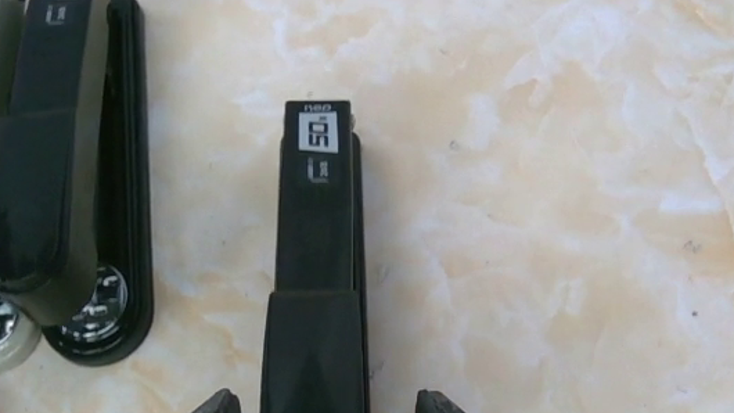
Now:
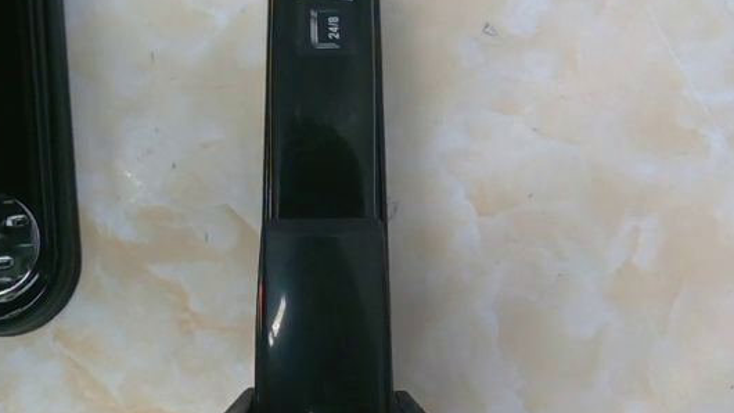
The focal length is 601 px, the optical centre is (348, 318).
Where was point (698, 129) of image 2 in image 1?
[610, 214]
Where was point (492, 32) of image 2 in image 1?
[456, 147]
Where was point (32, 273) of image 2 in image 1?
[118, 320]
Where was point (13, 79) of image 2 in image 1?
[112, 182]
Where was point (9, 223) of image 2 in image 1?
[105, 283]
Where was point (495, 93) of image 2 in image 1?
[459, 190]
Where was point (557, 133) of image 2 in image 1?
[505, 218]
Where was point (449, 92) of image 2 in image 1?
[425, 189]
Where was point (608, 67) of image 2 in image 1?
[542, 171]
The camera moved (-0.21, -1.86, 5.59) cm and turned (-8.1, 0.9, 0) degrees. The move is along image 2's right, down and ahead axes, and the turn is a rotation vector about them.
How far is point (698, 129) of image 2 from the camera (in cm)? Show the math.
In image 1: (610, 214)
Lens distortion: small
With the camera's turn undone = (610, 214) rotated by (8.1, -0.9, 0) degrees = (608, 125)
Disparity in x = 608 - 698 = -90 px
Pixels from centre = 608 - 348 = 260 px
Depth = (focal length * move right - pixels from centre * move ahead) / disparity = (601 * (-0.21) - 260 * 5.59) / (-90) = (-126.21 - 1453.4) / (-90) = -1579.61 / (-90) = 17.6 cm
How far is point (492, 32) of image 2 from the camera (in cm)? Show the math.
In image 1: (456, 147)
Lens distortion: small
With the camera's turn undone = (456, 147) rotated by (8.1, -0.9, 0) degrees = (452, 51)
Disparity in x = 452 - 492 = -40 px
Pixels from centre = 452 - 348 = 104 px
Depth = (focal length * move right - pixels from centre * move ahead) / disparity = (601 * (-0.21) - 104 * 5.59) / (-40) = (-126.21 - 581.36) / (-40) = -707.57 / (-40) = 17.7 cm
